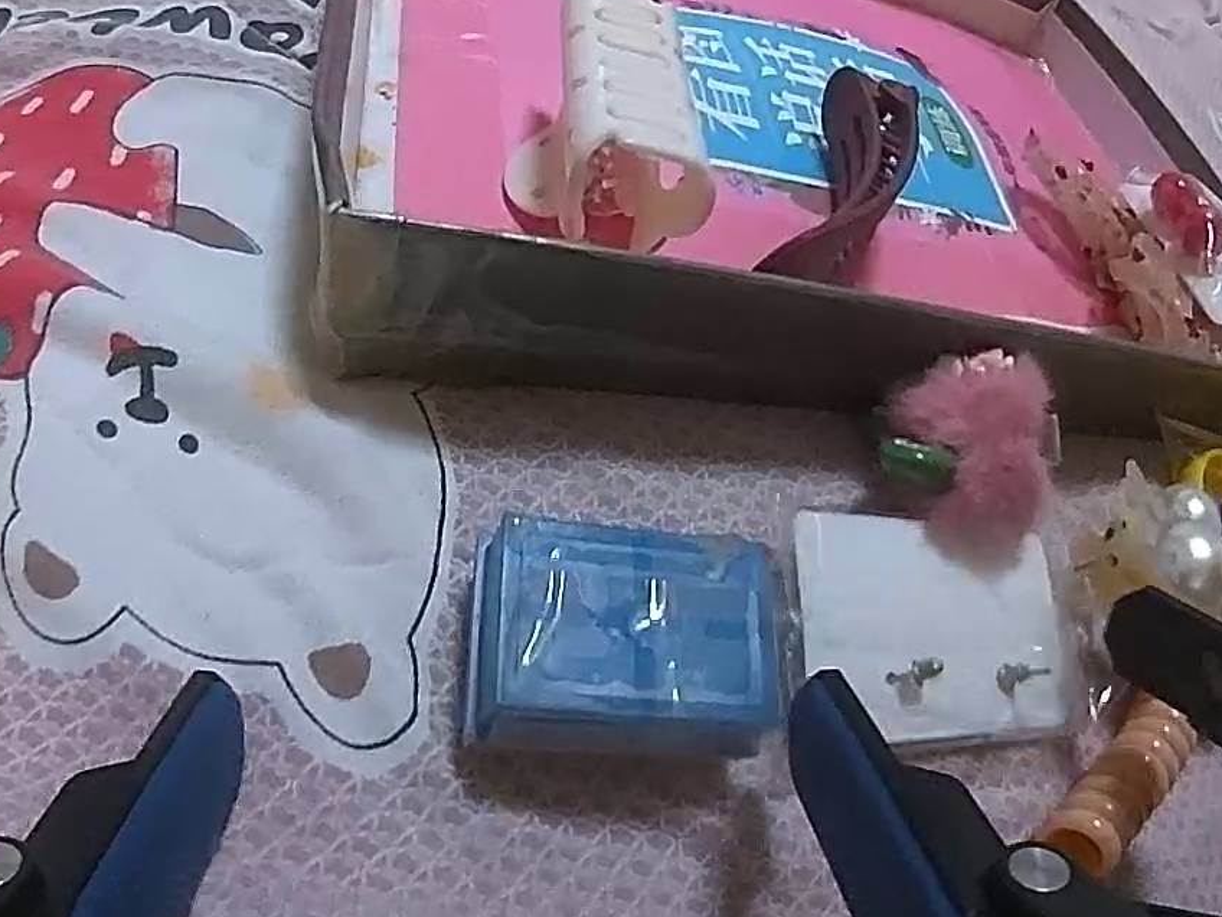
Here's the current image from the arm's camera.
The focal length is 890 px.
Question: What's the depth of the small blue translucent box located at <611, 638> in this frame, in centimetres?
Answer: approximately 11.7cm

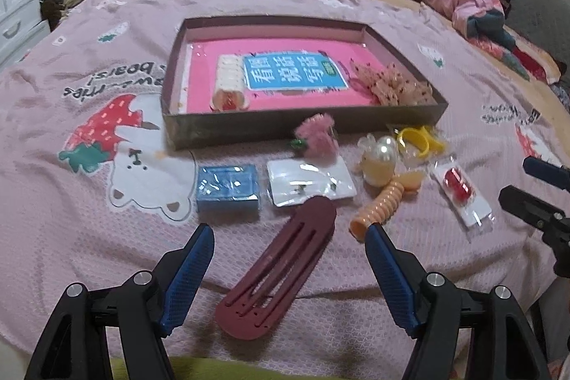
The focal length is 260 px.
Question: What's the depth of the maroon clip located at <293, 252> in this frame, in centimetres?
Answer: approximately 15.3cm

